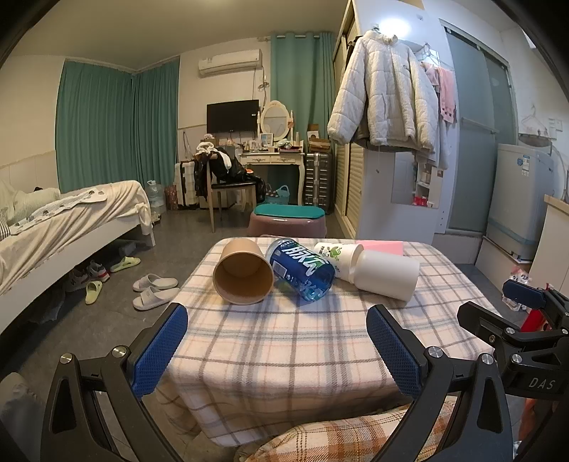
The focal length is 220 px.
length of the blue can ... 12.3cm.
object width the blue can ... 6.2cm.
farther item, the brown cup vs the blue can ... The brown cup.
the brown cup seen at [244, 271] to the blue can seen at [302, 269] straight line ... 12.1cm.
